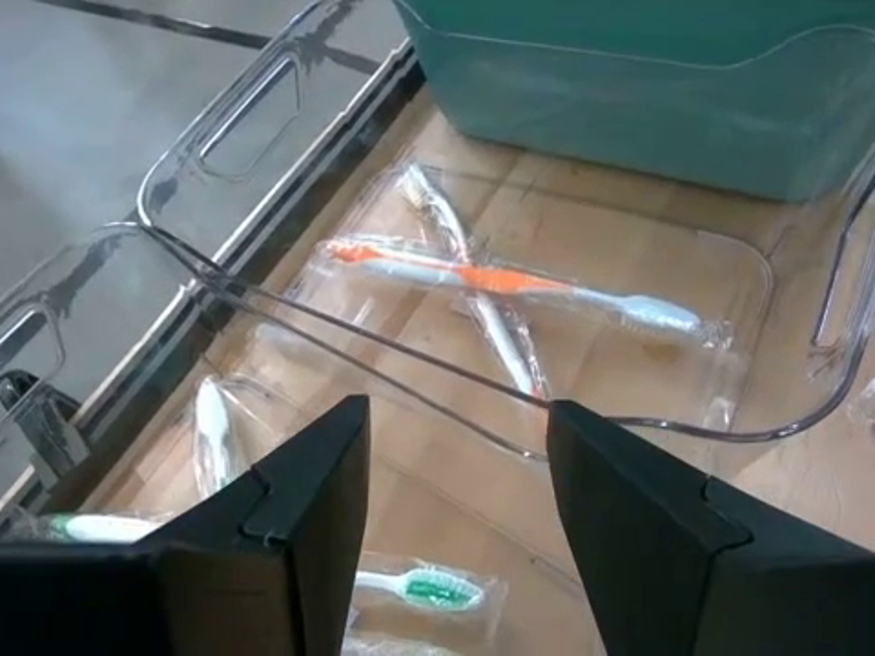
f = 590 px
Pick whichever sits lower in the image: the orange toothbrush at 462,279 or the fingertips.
The fingertips
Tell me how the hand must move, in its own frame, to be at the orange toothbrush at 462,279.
Right: 0.015 m / down: 0.020 m / forward: 0.190 m
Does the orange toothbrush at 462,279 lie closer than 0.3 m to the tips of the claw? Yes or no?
Yes
